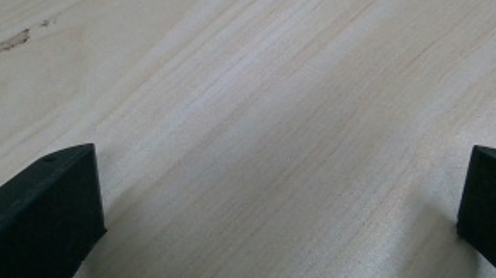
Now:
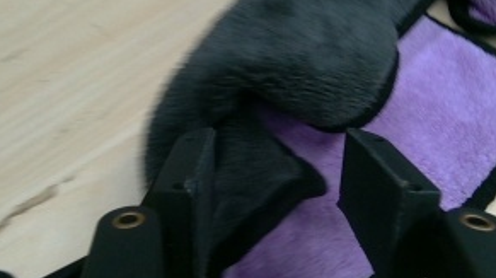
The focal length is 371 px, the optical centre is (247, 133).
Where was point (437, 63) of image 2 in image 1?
out of view
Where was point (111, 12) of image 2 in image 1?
out of view
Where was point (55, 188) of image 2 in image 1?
[30, 32]
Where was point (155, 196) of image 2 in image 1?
on the gripper
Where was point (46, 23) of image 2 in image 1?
out of view
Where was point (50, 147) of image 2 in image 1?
out of view
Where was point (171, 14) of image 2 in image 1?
out of view
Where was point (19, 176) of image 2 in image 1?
out of view
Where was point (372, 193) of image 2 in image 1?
on the gripper
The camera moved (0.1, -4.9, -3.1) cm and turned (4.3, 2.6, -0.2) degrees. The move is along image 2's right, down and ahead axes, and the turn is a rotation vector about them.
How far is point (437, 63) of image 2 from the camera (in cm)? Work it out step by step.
Match in image 1: out of view, so can't triangulate
Estimated depth ≈ 19.3 cm
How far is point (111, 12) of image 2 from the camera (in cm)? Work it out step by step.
Match in image 1: out of view, so can't triangulate
Estimated depth ≈ 21.3 cm
